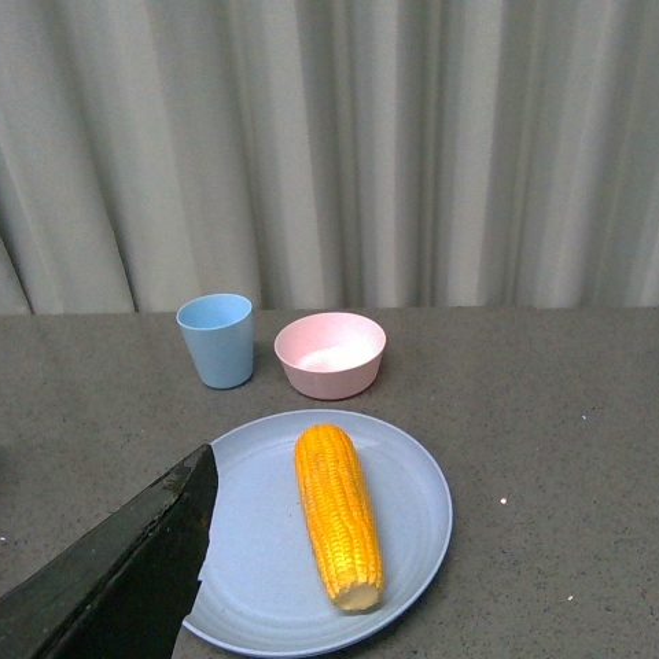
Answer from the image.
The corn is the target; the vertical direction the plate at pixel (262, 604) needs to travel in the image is up.
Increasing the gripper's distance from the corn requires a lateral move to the right.
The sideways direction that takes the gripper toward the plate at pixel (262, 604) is left.
